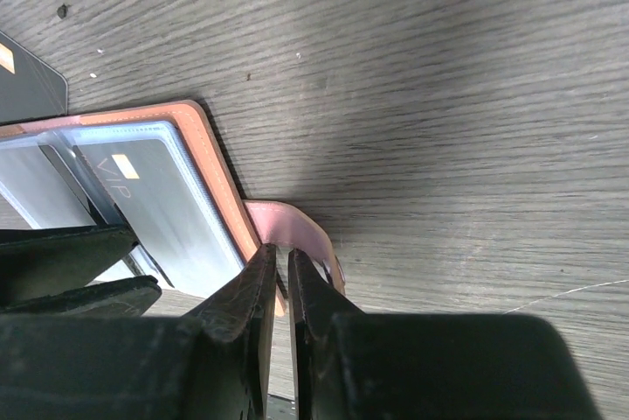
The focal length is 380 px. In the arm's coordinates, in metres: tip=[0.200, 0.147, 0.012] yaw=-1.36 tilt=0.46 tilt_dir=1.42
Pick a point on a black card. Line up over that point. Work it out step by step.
Black card: at (15, 89)
Where the gripper would land: (284, 248)
Gap right in the picture ≈ -0.119 m
Gap up in the picture ≈ 0.047 m
Picture right, in the arm's axes = (cos(yaw), sin(yaw)) = (cos(-1.36), sin(-1.36)) = (0.209, -0.978)
Picture up, in the arm's axes = (-sin(yaw), cos(yaw)) = (0.978, 0.209)
Move = gap right * picture right + gap up * picture up = -0.119 * (0.209, -0.978) + 0.047 * (0.978, 0.209) = (0.021, 0.126) m
Goal = tip + move = (0.200, 0.147) + (0.021, 0.126) = (0.221, 0.273) m
Length of the move = sqrt(0.021^2 + 0.126^2) = 0.128 m
Lined up before the move (within 0.02 m)? 0.128 >= 0.02, so no
